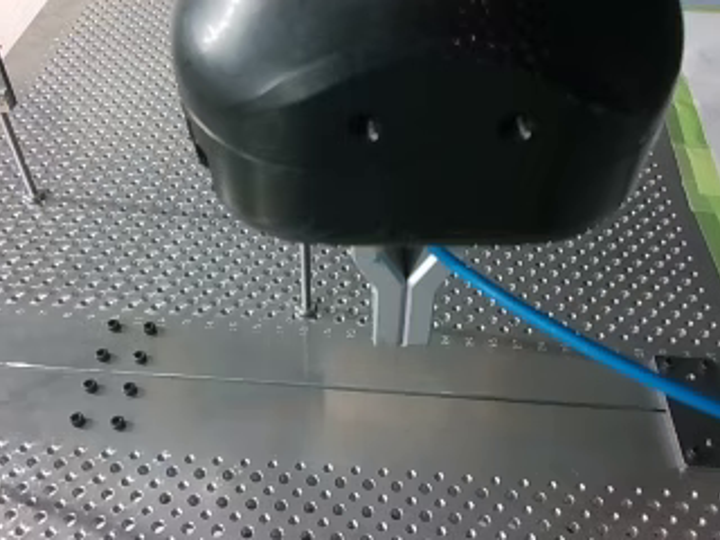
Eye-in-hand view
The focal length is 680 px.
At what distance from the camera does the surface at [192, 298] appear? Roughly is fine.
~60 centimetres
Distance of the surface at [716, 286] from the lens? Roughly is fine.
~63 centimetres
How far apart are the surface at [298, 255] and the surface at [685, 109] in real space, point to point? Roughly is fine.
~52 centimetres
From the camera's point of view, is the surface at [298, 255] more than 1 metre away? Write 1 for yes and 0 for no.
0
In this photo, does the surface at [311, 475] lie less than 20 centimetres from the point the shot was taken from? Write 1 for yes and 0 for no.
0
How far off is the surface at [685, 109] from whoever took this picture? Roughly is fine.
~83 centimetres
